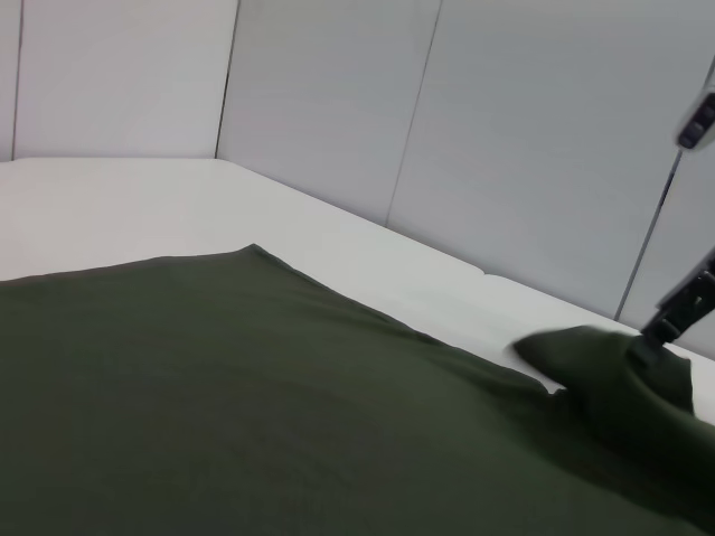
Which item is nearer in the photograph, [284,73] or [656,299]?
[656,299]

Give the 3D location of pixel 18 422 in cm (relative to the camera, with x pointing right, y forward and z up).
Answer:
(-20.8, 42.0, -9.5)

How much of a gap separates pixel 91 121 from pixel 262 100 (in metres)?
0.273

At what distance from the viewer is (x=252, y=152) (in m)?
1.169

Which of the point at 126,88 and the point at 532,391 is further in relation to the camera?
the point at 126,88

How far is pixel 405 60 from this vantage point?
971mm

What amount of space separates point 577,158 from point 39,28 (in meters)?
0.711

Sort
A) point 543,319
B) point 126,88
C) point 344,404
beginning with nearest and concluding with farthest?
1. point 344,404
2. point 543,319
3. point 126,88

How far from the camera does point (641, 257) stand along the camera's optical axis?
0.838 metres

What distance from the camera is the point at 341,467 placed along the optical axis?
0.444m

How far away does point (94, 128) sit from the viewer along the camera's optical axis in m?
1.012

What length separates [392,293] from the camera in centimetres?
78.2

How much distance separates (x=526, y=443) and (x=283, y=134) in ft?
2.426

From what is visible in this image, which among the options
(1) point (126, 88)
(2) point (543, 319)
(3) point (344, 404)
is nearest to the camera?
(3) point (344, 404)

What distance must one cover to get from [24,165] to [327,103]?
44.2 cm

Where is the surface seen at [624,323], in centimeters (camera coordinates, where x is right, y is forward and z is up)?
(33.4, 86.3, -7.0)

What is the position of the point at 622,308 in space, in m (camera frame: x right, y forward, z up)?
(0.331, 0.862, -0.051)

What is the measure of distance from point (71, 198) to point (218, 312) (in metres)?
0.342

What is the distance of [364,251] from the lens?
91.0cm

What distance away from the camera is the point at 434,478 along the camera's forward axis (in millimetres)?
455

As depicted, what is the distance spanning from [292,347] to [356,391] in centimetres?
7.9

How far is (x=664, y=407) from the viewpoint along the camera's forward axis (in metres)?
0.516

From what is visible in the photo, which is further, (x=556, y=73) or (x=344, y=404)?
(x=556, y=73)
